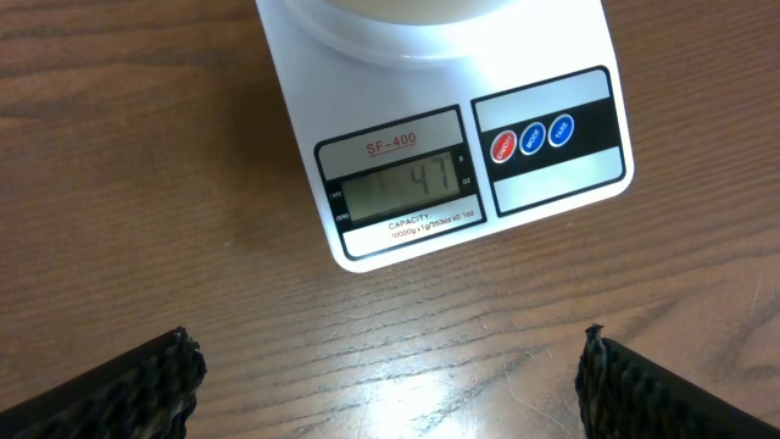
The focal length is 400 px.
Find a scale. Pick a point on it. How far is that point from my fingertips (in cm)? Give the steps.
Where the fingertips would meet: at (388, 360), depth: about 9.5 cm
Scale: at (458, 116), depth: about 17.6 cm
Forward = object depth - fingertip depth = 17.6 - 9.5 = 8.1 cm
Right of the fingertips: about 3.0 cm
Down from the fingertips: about -8.0 cm
Distance = sqrt(forward^2 + right^2 + down^2) = sqrt(8.1^2 + 3.0^2 + (-8.0)^2) = 11.8 cm
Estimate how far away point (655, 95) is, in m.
0.21
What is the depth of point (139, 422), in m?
0.07
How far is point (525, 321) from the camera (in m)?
0.20
